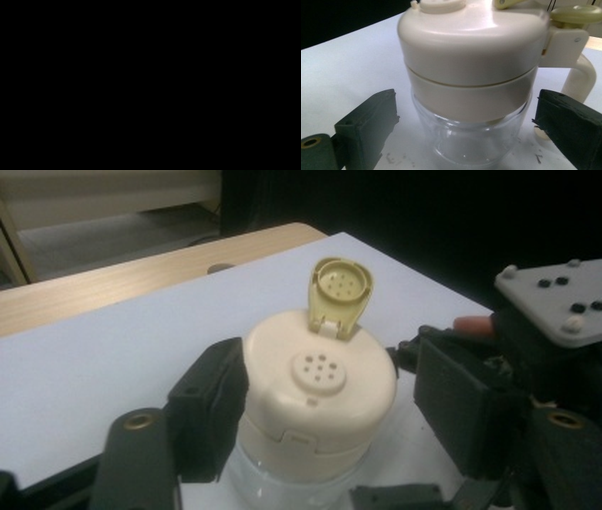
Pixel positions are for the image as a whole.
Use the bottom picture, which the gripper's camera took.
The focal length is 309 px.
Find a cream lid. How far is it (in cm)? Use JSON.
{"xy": [320, 383], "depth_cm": 12.6}
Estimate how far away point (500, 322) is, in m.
0.147
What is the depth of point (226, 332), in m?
0.310
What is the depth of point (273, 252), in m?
0.493
